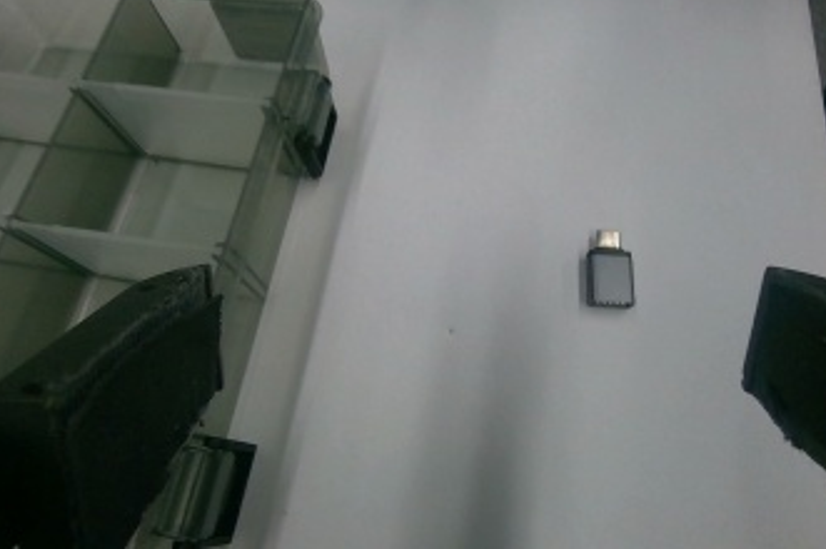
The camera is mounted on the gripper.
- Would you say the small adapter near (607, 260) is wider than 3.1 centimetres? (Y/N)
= N.
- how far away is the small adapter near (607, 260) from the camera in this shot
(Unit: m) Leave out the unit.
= 0.179
